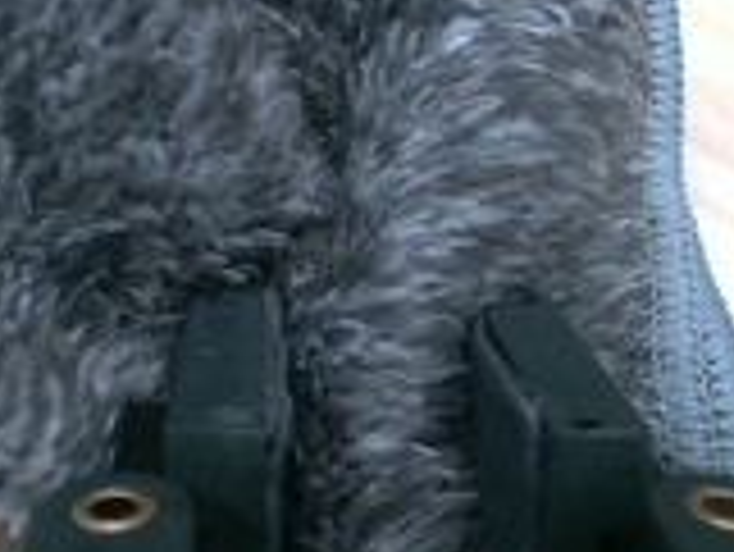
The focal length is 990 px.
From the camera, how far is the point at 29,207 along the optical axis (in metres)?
0.09

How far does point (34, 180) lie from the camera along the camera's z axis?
0.09 m

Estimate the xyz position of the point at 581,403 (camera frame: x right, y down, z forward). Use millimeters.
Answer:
(16, 10, 78)

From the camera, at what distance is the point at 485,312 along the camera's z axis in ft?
0.30

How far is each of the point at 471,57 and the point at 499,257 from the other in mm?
19

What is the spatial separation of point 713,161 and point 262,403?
0.17 meters

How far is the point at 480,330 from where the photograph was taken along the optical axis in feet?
0.29

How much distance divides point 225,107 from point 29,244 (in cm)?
2.2

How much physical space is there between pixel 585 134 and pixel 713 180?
130 mm

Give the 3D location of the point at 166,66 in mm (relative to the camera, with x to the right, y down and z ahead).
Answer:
(-19, -19, 90)

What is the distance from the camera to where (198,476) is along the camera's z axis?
72 millimetres

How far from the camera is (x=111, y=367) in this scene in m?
0.09

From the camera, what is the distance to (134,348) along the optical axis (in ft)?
0.29

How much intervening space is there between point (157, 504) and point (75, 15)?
45 mm

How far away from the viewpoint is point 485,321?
89 millimetres

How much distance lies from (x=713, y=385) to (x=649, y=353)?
0.01 meters

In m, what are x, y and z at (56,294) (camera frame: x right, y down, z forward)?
(-0.028, 0.002, 0.087)

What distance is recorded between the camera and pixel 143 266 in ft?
0.29
